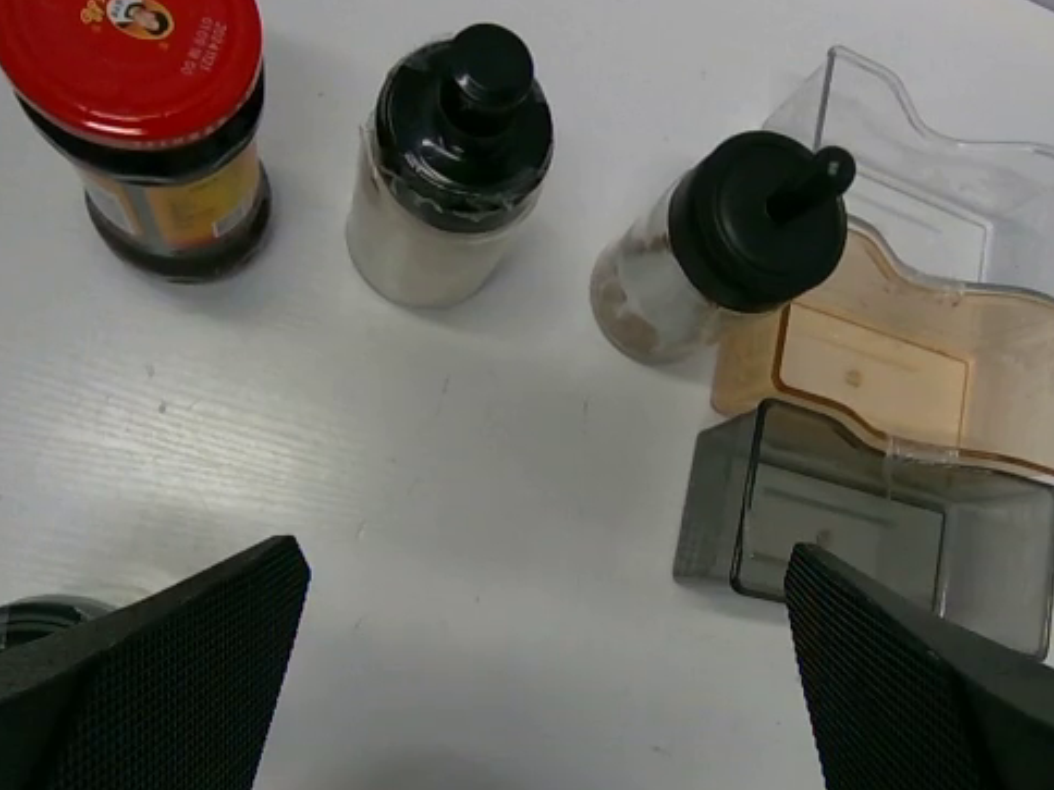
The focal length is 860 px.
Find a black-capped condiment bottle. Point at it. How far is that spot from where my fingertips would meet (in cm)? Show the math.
Where the fingertips would meet: pixel (539, 555), depth: about 14.9 cm
Black-capped condiment bottle: pixel (458, 131), depth: about 25.3 cm
Ahead = object depth - fingertip depth = 25.3 - 14.9 = 10.4 cm
Right of the fingertips: about -2.8 cm
Down from the fingertips: about -11.4 cm
Straight-line distance = sqrt(ahead^2 + right^2 + down^2) = sqrt(10.4^2 + (-2.8)^2 + (-11.4)^2) = 15.7 cm
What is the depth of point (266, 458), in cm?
33.8
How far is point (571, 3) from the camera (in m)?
0.404
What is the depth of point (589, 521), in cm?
37.7
